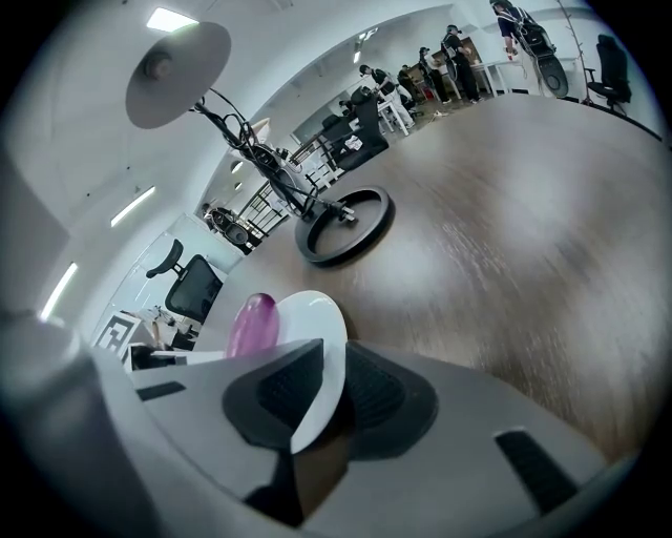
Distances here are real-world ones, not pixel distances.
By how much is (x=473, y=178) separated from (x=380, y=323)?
176 mm

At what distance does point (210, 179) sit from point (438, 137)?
185.95 inches

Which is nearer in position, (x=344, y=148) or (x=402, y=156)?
(x=402, y=156)

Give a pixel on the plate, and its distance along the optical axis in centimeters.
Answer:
(316, 321), 14.7 centimeters

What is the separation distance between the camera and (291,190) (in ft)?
0.89

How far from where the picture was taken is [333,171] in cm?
304.1

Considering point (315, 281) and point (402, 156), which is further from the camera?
point (402, 156)

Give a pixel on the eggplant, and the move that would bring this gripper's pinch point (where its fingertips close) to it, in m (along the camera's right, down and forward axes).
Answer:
(250,327), offset (-0.079, 0.010, 0.038)

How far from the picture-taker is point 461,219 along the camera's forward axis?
4.44 inches

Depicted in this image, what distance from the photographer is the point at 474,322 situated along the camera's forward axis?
0.07 metres

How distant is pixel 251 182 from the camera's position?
3510 millimetres

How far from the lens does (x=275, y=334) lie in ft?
0.51

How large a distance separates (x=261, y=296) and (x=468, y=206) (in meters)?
0.23

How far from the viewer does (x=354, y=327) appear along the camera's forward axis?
124 millimetres

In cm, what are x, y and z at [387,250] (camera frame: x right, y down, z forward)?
(5.1, -1.4, 14.8)

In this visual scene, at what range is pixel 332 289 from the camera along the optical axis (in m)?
0.17

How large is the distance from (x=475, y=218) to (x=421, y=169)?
0.13 metres

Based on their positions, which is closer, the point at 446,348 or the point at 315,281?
the point at 446,348

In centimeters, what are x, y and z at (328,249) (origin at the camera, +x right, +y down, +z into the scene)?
(-0.9, -2.1, 20.9)
